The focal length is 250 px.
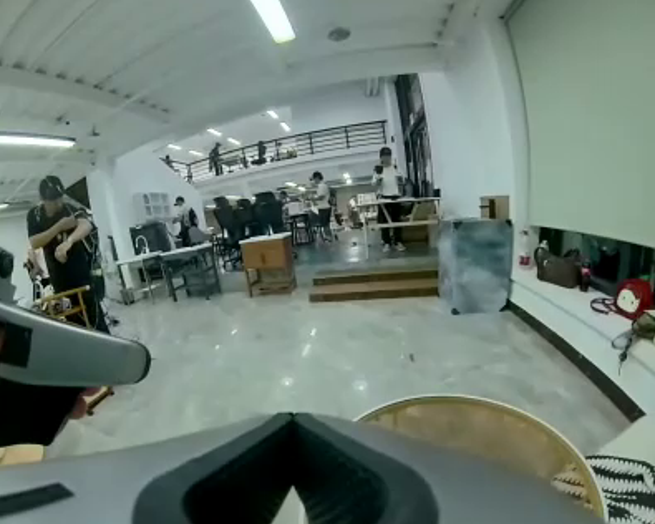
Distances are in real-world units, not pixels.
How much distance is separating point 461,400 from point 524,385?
3.057 ft

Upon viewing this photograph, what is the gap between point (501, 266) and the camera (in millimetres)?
1942

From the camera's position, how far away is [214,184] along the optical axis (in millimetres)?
4658

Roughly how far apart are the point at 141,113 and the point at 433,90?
3.985 m

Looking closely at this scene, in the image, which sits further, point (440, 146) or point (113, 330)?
point (440, 146)

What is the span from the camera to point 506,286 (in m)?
1.965

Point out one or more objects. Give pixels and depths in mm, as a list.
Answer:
- table (498,436): 503 mm

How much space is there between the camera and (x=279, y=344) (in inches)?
73.65

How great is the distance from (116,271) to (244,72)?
12.134ft

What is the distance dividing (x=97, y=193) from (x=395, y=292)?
5.262 meters

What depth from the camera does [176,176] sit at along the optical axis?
490.8cm

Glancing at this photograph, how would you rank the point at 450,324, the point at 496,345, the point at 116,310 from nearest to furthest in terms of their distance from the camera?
the point at 496,345
the point at 450,324
the point at 116,310

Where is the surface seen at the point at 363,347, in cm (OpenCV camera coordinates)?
(26.8, 60.6, 172.4)

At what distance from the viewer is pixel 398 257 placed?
10.974 feet

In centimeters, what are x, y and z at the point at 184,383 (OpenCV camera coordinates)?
(-93.5, 80.1, 137.7)

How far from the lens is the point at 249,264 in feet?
10.017

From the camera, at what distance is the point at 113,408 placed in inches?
42.57

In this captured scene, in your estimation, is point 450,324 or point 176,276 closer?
point 450,324
